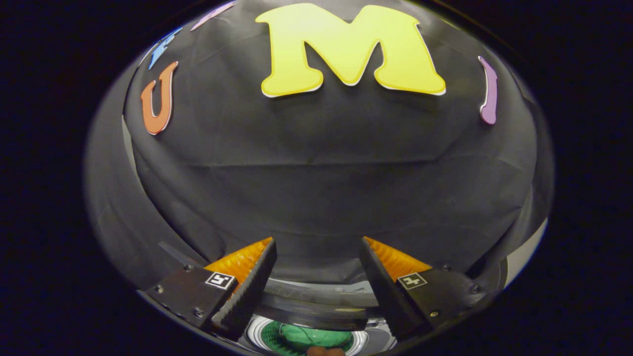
What distance is the surface at x=277, y=163 from the camera at?
=> Its depth is about 35.8 cm.
What distance is the surface at x=365, y=195 from the camera at?
=> Its depth is about 38.3 cm.
What distance is the surface at x=389, y=117 from the camera at?
=> Its depth is about 27.3 cm.
What distance is the surface at x=248, y=161 from the camera at?
=> Its depth is about 36.1 cm.
What distance is the surface at x=202, y=197 from the camera at?
=> Its depth is about 45.2 cm.
What distance is the surface at x=334, y=133 from the camera at?
=> Its depth is about 30.5 cm.
How far back from the lens is the surface at x=212, y=162?
=> The surface at x=212, y=162 sits about 37.3 cm away.
